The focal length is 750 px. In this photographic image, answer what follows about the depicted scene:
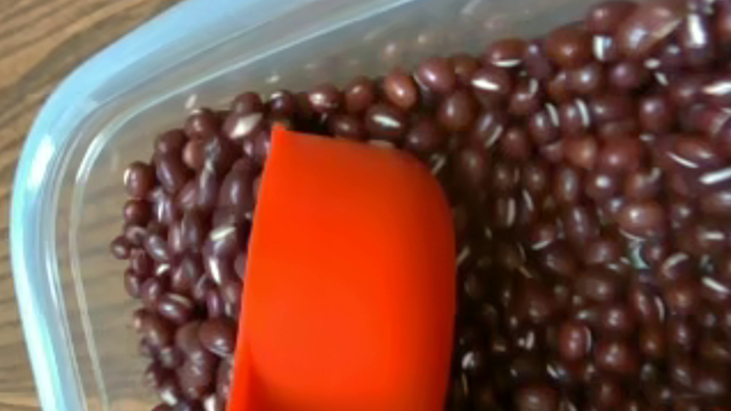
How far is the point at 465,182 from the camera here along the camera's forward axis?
14.1cm

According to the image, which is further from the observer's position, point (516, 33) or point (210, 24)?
point (516, 33)

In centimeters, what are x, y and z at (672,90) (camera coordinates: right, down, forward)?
(4.6, -1.7, 12.6)

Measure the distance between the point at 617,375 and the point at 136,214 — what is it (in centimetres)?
9.3

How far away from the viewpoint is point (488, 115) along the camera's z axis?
0.139m

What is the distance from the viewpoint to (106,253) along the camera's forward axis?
14.7 cm

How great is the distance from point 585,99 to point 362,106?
0.037 meters

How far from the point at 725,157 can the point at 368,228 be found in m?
0.054

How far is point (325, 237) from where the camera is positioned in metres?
0.108

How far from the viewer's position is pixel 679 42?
0.119m

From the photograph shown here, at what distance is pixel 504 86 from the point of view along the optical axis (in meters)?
0.136

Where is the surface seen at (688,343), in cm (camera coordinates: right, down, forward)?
(5.3, 2.3, 13.3)

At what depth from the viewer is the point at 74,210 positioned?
0.139 meters

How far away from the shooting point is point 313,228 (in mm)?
108

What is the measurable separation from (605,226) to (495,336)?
2.7cm

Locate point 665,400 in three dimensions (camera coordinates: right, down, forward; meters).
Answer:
(0.050, 0.033, 0.133)

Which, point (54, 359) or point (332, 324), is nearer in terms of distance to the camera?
point (332, 324)

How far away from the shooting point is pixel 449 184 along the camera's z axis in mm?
143

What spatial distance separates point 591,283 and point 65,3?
0.177m

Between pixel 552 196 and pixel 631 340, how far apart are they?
28 mm
